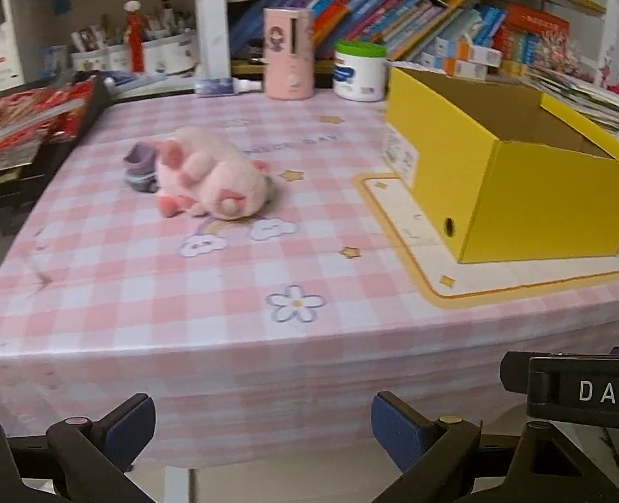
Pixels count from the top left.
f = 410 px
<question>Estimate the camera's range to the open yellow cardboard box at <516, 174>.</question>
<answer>11.4 in from the camera.</answer>
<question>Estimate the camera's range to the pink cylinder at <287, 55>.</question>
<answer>24.6 in from the camera.</answer>
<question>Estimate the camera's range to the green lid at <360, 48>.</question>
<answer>26.2 in from the camera.</answer>
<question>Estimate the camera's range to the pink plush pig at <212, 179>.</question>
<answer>13.4 in from the camera.</answer>
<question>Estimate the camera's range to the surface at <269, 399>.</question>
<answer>11.6 in from the camera.</answer>
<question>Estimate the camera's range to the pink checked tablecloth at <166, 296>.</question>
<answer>11.4 in from the camera.</answer>
